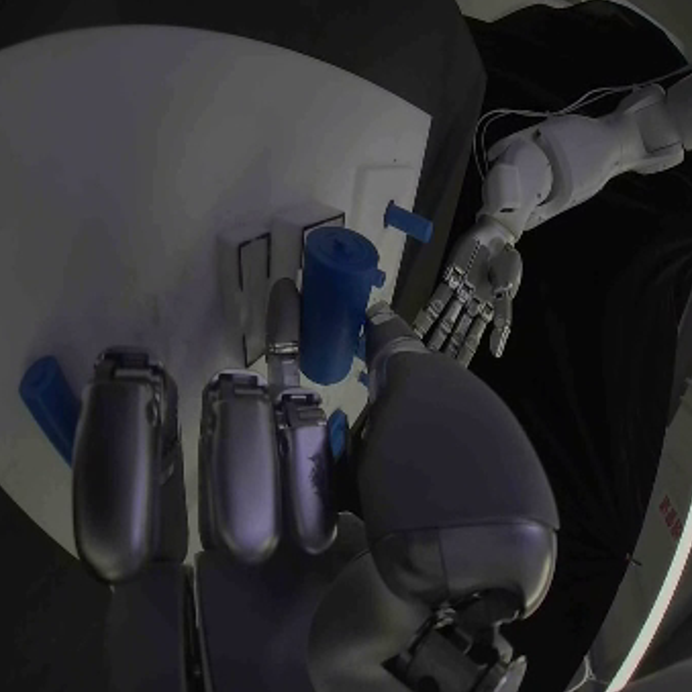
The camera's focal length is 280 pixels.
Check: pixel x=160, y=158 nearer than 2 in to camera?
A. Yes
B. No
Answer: B.
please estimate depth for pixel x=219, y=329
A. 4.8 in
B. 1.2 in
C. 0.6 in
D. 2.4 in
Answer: A.
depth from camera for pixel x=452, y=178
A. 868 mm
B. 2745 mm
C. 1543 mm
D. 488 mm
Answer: D.
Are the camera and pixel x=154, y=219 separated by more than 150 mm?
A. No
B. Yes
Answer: A.
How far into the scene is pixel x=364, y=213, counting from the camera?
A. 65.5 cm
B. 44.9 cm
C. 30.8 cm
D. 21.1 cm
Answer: D.
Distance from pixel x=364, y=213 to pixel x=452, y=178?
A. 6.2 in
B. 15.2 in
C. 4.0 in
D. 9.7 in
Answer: B.
